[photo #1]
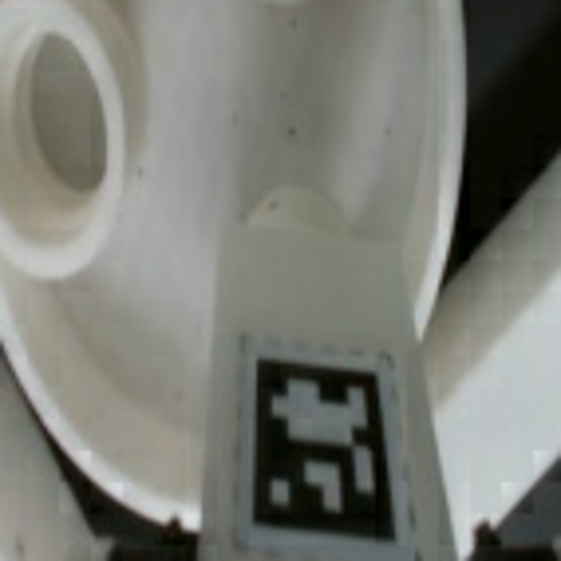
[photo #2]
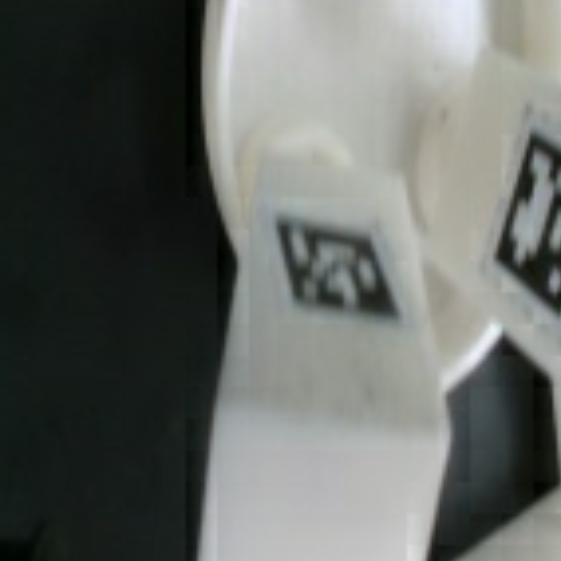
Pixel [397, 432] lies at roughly 9.1 cm from the camera.
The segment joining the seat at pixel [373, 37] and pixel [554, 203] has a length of 6.1 cm.
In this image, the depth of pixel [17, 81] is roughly 17.1 cm.
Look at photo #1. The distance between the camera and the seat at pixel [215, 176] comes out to 15.4 cm.
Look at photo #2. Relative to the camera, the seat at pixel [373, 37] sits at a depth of 18.2 cm.
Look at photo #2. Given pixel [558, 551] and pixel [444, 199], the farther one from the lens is pixel [558, 551].
